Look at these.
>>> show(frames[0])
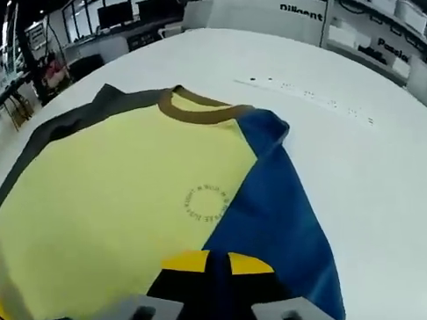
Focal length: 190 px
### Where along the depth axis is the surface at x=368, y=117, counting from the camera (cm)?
24.1 cm

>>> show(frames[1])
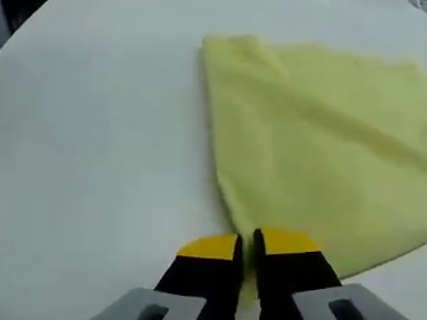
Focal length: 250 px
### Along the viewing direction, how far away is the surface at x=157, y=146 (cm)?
16.0 cm

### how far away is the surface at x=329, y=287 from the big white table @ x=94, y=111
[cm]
18.2 cm

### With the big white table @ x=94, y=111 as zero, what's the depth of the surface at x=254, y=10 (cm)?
11.3 cm

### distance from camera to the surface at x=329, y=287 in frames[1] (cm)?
6.6 cm

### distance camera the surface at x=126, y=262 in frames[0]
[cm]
11.0 cm

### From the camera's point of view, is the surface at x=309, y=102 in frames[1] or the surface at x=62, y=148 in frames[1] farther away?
The surface at x=309, y=102 in frames[1]

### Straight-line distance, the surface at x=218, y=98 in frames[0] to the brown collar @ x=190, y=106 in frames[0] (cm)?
4.9 cm

